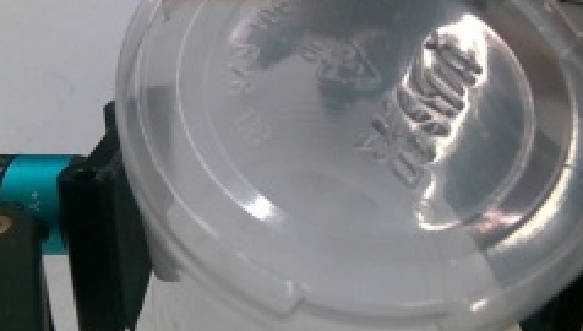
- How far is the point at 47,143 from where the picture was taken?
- 35.2cm
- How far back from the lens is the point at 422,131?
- 7.7cm
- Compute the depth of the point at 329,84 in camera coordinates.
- 7.8cm
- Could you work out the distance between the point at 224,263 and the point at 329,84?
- 3.0cm
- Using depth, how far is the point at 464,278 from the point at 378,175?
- 1.7cm
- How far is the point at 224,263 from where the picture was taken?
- 6.8cm
